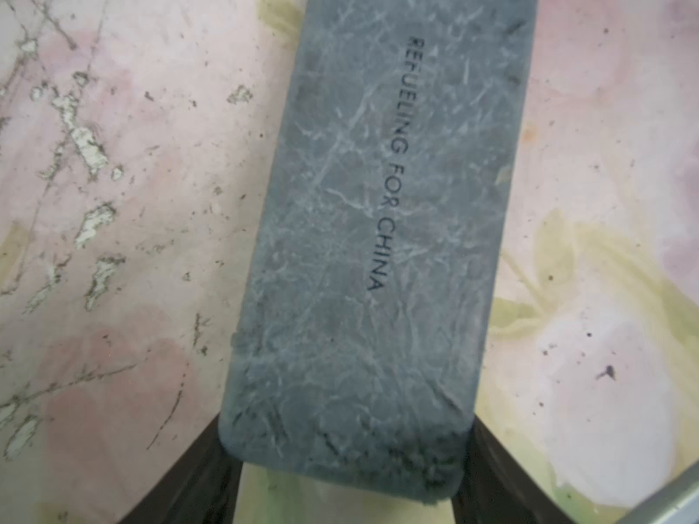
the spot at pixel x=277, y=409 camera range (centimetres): 7
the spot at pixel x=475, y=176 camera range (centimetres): 8
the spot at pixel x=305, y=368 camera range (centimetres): 8
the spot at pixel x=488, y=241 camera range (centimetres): 8
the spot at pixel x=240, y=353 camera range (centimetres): 8
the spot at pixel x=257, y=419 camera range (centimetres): 7
